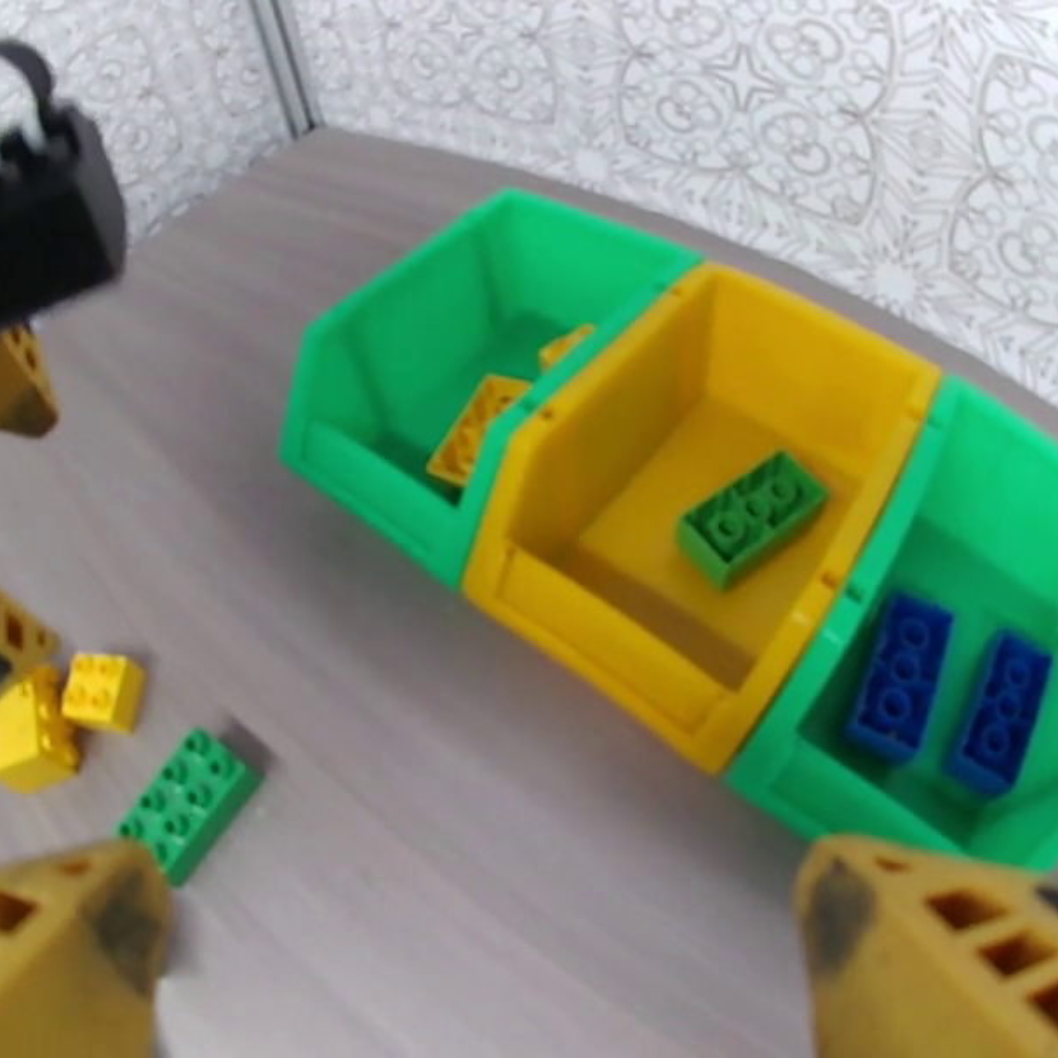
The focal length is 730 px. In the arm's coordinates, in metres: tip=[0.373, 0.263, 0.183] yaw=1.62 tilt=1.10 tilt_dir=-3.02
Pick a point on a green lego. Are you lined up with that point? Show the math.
Green lego: pixel (749, 514)
Spot straight below the gripper: (570, 949)
Error right in the picture ~ 0.085 m
Error up in the picture ~ 0.162 m
Picture right, in the arm's axes = (cos(yaw), sin(yaw)) = (cos(1.62), sin(1.62)) = (-0.049, 0.999)
Picture up, in the arm's axes = (-sin(yaw), cos(yaw)) = (-0.999, -0.049)
Move = error right * picture right + error up * picture up = 0.085 * (-0.049, 0.999) + 0.162 * (-0.999, -0.049) = (-0.166, 0.077) m
Goal = tip + move = (0.373, 0.263) + (-0.166, 0.077) = (0.207, 0.340) m
Length of the move = sqrt((-0.166)**2 + 0.077**2) = 0.183 m
Lined up (within 0.02 m)? 0.183 >= 0.02, so no
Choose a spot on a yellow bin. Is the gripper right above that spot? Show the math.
Yellow bin: pixel (582, 632)
Spot straight below the gripper: (570, 949)
Error right in the picture ~ 0.011 m
Error up in the picture ~ 0.108 m
Picture right, in the arm's axes = (cos(yaw), sin(yaw)) = (cos(1.62), sin(1.62)) = (-0.049, 0.999)
Picture up, in the arm's axes = (-sin(yaw), cos(yaw)) = (-0.999, -0.049)
Move = error right * picture right + error up * picture up = 0.011 * (-0.049, 0.999) + 0.108 * (-0.999, -0.049) = (-0.108, 0.006) m
Goal = tip + move = (0.373, 0.263) + (-0.108, 0.006) = (0.265, 0.269) m
Length of the move = sqrt((-0.108)**2 + 0.006**2) = 0.108 m
Lined up (within 0.02 m)? 0.108 >= 0.02, so no
